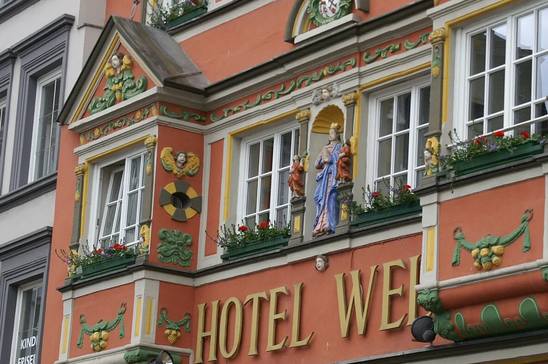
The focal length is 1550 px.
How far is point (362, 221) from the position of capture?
15082mm

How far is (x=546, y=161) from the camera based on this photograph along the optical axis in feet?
39.6

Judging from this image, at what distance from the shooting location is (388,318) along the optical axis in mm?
14511

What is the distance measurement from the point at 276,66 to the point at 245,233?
1.84 metres

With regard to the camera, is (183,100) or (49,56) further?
(49,56)

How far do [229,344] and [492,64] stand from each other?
16.4 feet

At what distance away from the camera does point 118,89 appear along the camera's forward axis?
18708mm

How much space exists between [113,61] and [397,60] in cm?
492

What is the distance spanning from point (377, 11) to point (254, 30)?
7.67ft

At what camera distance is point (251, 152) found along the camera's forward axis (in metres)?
17.5

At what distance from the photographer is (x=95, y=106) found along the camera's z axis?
62.8 ft

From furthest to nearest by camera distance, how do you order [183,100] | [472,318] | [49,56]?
1. [49,56]
2. [183,100]
3. [472,318]

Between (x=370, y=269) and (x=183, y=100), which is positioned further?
(x=183, y=100)

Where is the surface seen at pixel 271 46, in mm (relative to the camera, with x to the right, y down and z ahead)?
(-26, -1512, 17285)

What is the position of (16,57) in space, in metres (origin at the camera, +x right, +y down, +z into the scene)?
(-3.84, -1.85, 23.28)

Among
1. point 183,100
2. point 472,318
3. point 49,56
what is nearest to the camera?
point 472,318

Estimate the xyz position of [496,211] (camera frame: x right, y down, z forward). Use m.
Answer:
(1.81, 0.24, 12.55)

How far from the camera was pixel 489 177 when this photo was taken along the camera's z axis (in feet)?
41.5

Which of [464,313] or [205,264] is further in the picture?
[205,264]

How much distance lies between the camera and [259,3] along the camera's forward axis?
1764cm

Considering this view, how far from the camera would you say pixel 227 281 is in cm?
1698

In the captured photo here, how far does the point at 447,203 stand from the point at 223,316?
4.49m

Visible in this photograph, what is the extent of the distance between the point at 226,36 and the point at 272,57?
1.29m
